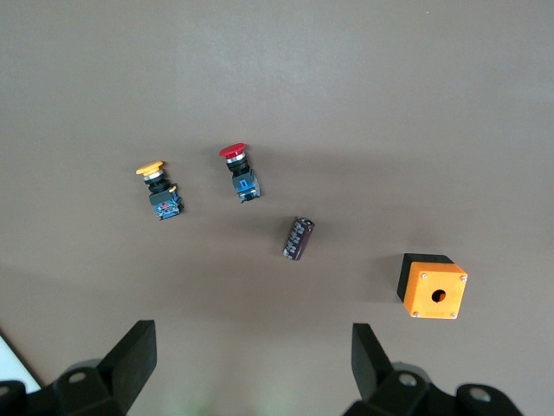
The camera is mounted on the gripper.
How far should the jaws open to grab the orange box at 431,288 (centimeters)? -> 9.5
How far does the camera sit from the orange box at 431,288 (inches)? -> 19.2
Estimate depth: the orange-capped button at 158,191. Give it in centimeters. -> 47.9
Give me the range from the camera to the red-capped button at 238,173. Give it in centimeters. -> 47.0
